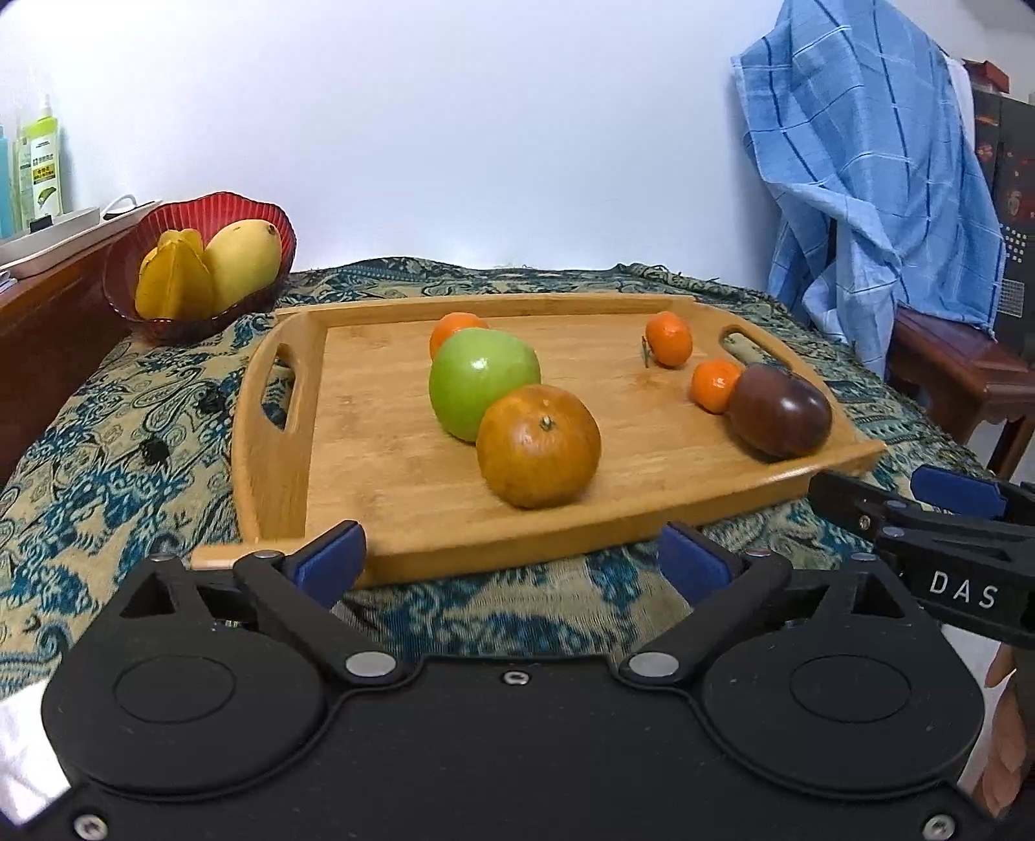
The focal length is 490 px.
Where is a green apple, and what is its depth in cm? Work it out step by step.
Position in the image: (481, 382)
Endpoints: (435, 413), (517, 339)
Span in the image = √((517 − 435)² + (413 − 339)²) = 110 px
True span ≈ 5.7 cm
Depth = focal length × true span ÷ span in the image = 490 × 5.7 ÷ 110 = 25.4 cm
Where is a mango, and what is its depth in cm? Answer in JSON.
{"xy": [242, 253], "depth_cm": 37.8}
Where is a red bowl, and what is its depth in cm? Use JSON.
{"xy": [194, 213], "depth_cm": 46.2}
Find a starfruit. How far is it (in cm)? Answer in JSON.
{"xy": [173, 276], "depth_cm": 32.8}
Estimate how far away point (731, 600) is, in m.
0.077
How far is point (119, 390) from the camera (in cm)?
30.2
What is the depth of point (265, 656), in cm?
5.6
